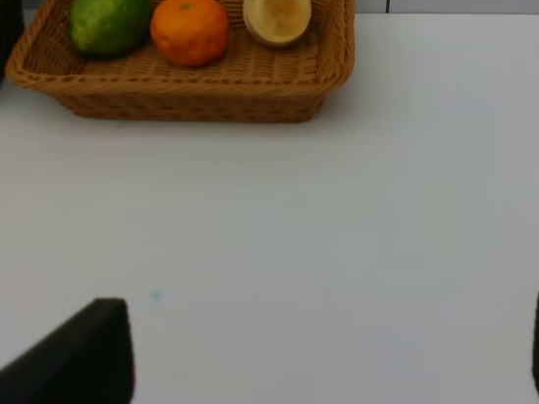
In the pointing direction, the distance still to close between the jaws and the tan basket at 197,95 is 43 cm.
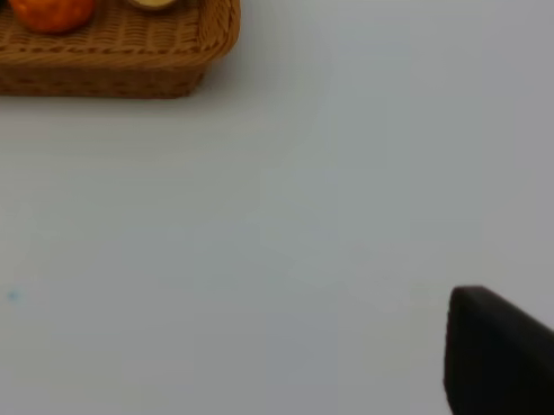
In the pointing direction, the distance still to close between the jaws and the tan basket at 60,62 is 42 cm.
